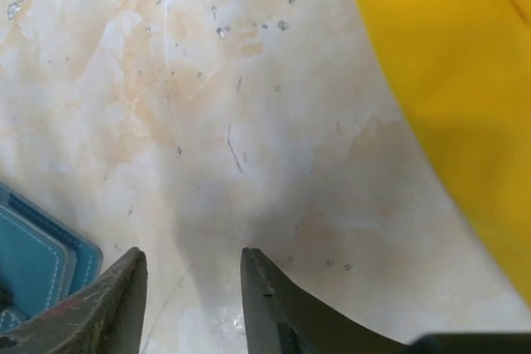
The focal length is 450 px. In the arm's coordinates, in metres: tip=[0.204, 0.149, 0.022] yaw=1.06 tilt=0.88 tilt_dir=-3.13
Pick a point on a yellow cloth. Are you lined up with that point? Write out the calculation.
Yellow cloth: pixel (507, 23)
Spot straight below the gripper: (214, 247)
Offset right in the image ≈ 0.080 m
Offset up in the image ≈ 0.061 m
Image right, in the arm's axes = (cos(yaw), sin(yaw)) = (cos(1.06), sin(1.06)) = (0.489, 0.872)
Image up, in the arm's axes = (-sin(yaw), cos(yaw)) = (-0.872, 0.489)
Move = offset right × image right + offset up × image up = 0.080 × (0.489, 0.872) + 0.061 × (-0.872, 0.489) = (-0.014, 0.100) m
Target = tip + move = (0.204, 0.149) + (-0.014, 0.100) = (0.190, 0.249) m
Distance to move = √((-0.014)² + 0.100²) = 0.101 m
Lined up (within 0.02 m)? 0.101 ≥ 0.02, so no
